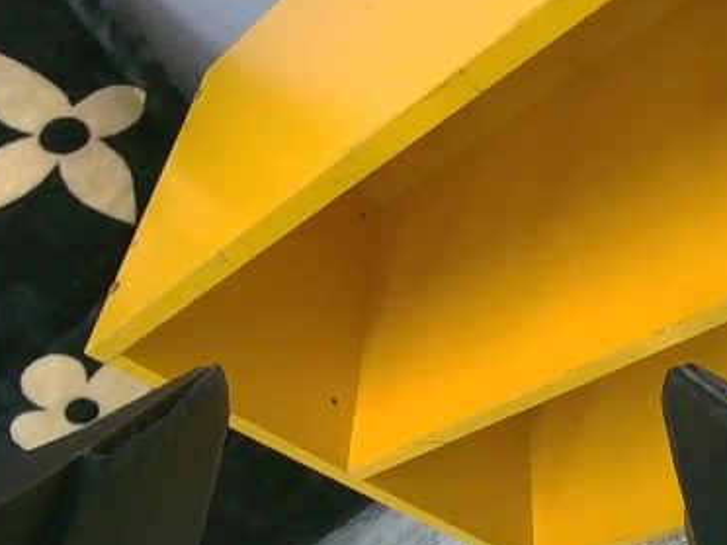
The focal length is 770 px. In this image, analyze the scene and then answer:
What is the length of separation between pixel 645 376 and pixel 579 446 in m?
0.07

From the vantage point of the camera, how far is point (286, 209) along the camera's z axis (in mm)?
297

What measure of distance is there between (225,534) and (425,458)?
22.9cm

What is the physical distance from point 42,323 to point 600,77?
43.4 cm

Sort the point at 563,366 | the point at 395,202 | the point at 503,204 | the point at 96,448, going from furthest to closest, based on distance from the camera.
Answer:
the point at 395,202 → the point at 503,204 → the point at 563,366 → the point at 96,448

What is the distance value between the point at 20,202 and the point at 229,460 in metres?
0.25

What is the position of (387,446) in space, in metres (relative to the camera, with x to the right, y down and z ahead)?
(0.014, 0.097, 0.425)

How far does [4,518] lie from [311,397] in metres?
0.37

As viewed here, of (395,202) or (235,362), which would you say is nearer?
(235,362)

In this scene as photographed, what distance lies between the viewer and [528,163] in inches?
18.65

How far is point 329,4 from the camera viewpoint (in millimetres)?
401

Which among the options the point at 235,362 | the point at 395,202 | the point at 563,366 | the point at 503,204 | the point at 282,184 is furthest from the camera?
the point at 395,202

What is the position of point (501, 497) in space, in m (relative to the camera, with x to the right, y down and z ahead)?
(0.098, 0.159, 0.531)

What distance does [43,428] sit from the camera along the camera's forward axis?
0.61 meters

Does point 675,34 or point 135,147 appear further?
point 135,147

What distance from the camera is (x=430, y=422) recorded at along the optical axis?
1.335 ft

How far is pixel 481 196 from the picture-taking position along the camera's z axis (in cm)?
49.4

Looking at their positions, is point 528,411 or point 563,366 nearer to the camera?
point 563,366

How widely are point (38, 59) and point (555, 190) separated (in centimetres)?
40.2

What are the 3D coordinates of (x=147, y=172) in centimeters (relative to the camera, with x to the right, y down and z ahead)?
(-16.8, -7.9, 62.7)

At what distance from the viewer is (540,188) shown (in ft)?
1.47

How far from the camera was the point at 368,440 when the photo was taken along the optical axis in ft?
1.45

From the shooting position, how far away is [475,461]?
0.53 m
